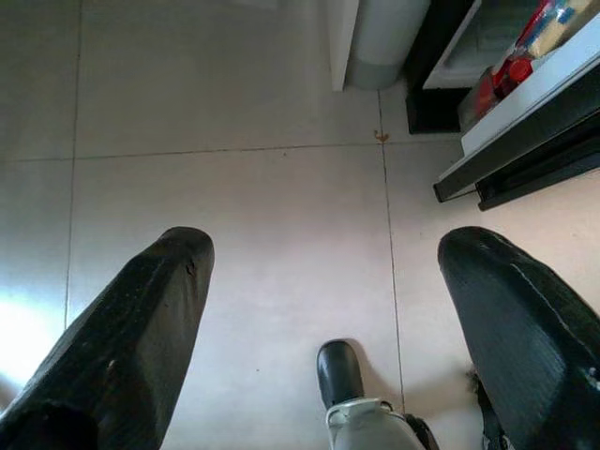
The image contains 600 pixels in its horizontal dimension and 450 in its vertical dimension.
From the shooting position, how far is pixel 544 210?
0.691 metres

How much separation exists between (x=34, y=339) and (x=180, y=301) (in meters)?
0.748

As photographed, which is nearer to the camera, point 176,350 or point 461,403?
point 176,350

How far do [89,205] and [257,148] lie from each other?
321 mm

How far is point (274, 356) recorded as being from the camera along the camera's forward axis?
2.150 feet

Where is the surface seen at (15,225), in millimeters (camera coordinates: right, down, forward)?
(-516, 0, 683)

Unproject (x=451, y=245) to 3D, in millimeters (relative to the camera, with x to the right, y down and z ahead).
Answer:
(38, 5, 97)

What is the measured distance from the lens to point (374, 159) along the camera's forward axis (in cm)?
70.7

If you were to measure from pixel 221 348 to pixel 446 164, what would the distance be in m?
0.519

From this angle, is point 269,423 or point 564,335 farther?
point 269,423

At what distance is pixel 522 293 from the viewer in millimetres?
70

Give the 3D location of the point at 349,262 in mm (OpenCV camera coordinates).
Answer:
(81, 66, 676)

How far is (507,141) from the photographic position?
0.423 meters

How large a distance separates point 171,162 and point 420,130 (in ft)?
1.521

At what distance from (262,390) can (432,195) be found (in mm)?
454

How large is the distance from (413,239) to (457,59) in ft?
1.033

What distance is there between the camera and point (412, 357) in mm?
654

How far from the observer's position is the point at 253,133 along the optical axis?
0.715 m

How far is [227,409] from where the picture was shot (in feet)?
2.116

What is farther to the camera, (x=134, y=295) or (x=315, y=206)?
(x=315, y=206)

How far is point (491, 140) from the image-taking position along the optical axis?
1.490 ft
